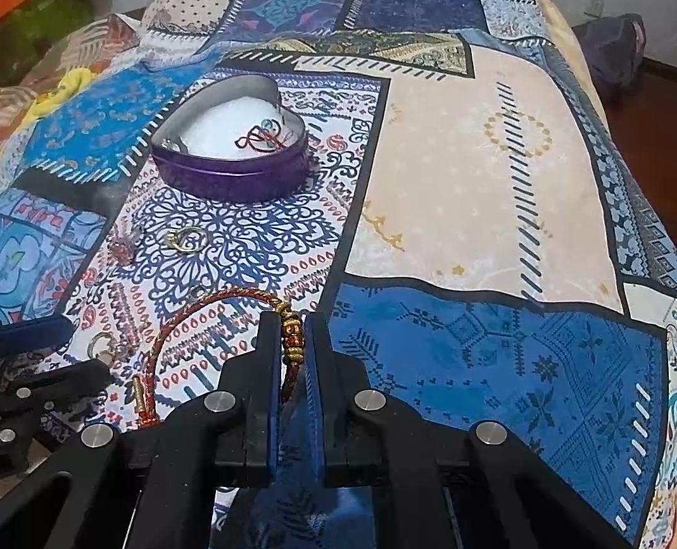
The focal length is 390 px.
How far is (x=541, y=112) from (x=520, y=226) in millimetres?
131

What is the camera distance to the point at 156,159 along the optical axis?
0.22 metres

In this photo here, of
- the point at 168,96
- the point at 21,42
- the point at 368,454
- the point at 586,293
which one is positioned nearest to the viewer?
the point at 368,454

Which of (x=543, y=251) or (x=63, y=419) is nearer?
(x=63, y=419)

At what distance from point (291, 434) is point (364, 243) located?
0.359ft

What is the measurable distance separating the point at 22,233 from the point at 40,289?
0.179 ft

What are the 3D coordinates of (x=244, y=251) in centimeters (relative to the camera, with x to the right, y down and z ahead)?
(-5.0, -1.2, 20.4)

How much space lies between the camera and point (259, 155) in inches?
8.13

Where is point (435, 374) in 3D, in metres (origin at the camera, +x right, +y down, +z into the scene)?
(0.040, 0.041, 0.154)

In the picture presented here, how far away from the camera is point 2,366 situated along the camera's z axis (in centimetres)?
16.3

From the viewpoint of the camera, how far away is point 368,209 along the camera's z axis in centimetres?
22.3

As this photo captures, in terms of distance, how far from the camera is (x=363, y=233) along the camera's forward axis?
0.21 meters

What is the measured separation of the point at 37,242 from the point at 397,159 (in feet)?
0.85

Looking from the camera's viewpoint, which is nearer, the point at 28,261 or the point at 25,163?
the point at 28,261

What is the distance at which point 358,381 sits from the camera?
0.09 meters

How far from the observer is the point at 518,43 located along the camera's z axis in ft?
1.39

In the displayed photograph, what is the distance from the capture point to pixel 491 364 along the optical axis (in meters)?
0.16

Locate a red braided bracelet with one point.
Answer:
(239, 293)
